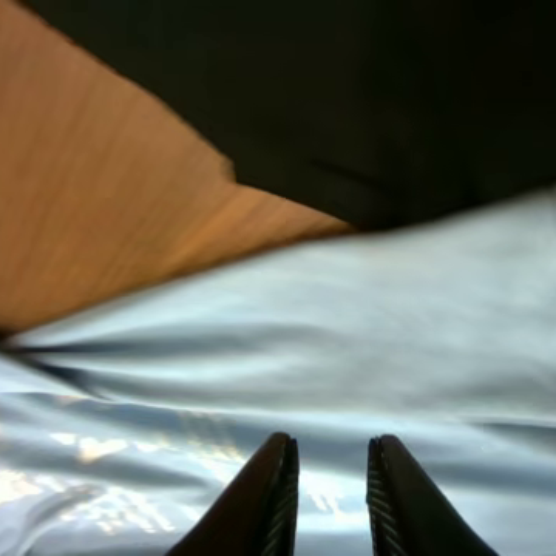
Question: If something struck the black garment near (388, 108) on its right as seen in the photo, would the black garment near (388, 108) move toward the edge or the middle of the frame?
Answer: the middle

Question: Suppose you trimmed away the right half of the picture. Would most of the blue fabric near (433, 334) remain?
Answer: no

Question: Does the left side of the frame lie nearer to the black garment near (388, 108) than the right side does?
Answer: no

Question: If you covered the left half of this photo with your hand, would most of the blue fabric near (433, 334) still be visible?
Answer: yes

